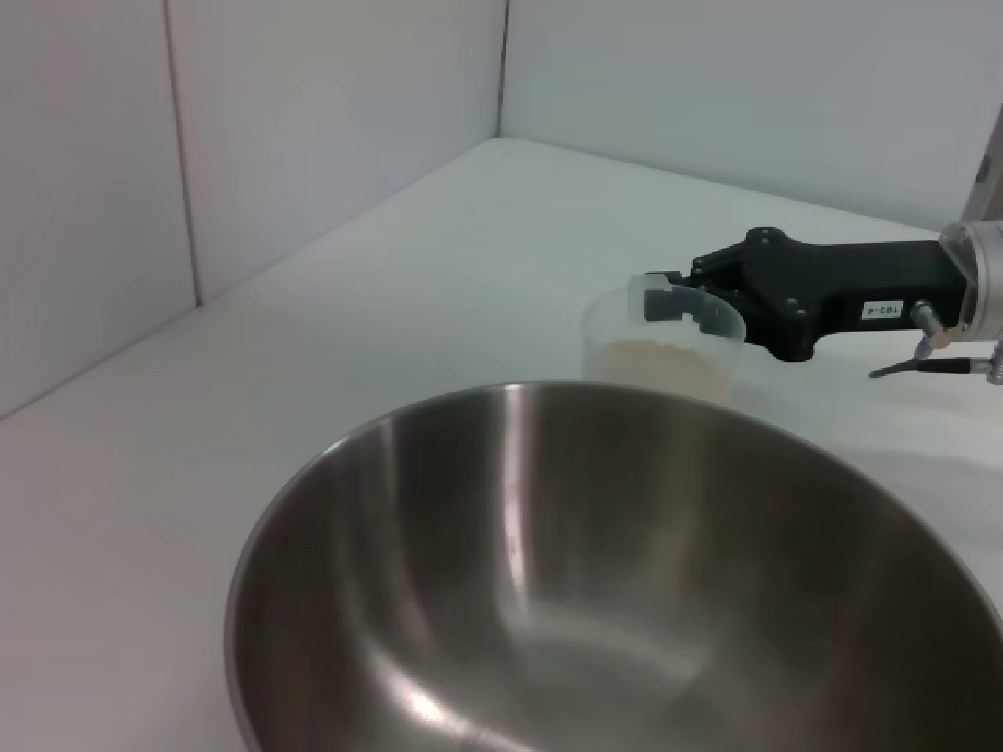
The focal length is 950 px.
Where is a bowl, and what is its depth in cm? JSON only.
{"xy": [517, 567], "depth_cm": 37.6}
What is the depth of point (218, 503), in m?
0.432
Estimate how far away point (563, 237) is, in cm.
69.9
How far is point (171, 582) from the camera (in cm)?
39.0
